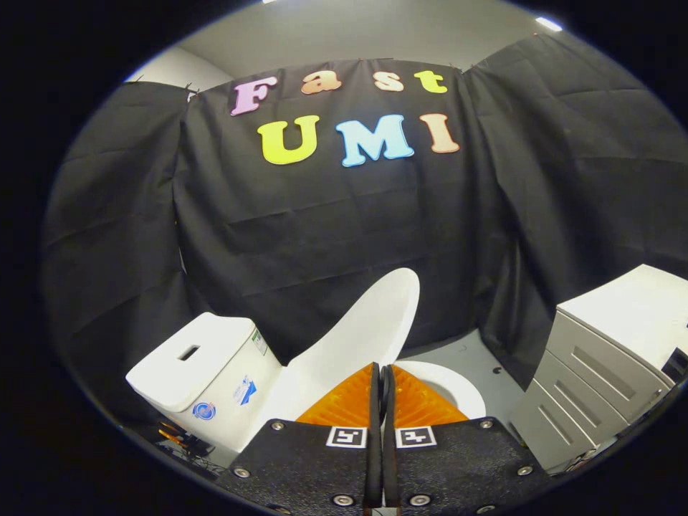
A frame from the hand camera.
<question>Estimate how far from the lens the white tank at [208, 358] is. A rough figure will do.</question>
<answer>roughly 14 inches</answer>
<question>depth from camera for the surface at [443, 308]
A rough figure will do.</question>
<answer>roughly 46 inches</answer>
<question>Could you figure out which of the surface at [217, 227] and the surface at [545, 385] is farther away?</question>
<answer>the surface at [217, 227]</answer>
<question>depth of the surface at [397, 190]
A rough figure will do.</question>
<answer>roughly 42 inches</answer>
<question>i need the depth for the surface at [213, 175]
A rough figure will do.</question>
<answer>roughly 40 inches</answer>
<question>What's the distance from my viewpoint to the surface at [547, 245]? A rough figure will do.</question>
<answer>roughly 28 inches</answer>
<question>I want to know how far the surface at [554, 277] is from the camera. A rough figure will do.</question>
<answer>roughly 26 inches</answer>
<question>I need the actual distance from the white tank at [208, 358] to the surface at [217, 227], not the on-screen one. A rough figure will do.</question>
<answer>roughly 35 inches</answer>
